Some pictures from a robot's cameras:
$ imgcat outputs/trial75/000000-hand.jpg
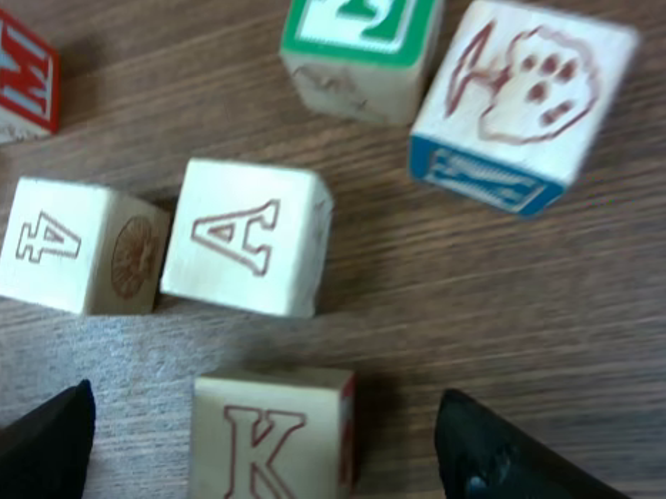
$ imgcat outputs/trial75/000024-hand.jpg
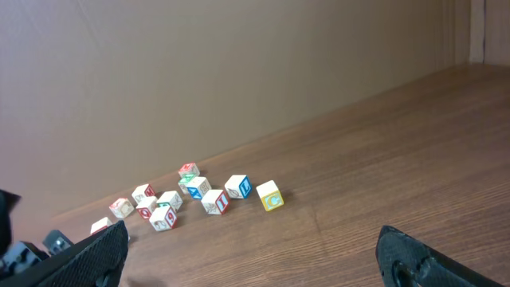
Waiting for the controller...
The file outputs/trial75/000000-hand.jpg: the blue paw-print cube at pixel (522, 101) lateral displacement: Right by 4.8 cm
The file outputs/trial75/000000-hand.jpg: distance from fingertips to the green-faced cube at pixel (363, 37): 8.1 cm
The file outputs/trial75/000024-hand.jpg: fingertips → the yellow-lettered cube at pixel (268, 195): 29.1 cm
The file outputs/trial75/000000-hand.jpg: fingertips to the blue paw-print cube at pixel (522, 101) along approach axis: 1.7 cm
